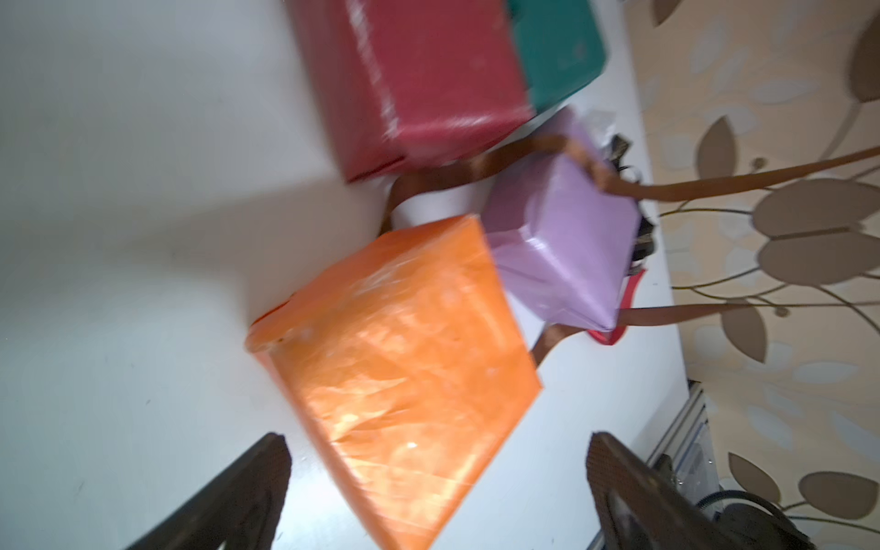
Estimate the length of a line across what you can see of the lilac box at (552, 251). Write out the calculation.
Physical size ≈ 13.8 cm
Opposite edges: (537, 314), (574, 162)
Size in pixels = √((574 − 537)² + (314 − 162)²) = 156 px
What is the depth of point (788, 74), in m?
0.46
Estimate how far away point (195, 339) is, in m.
0.17
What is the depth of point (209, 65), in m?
0.18
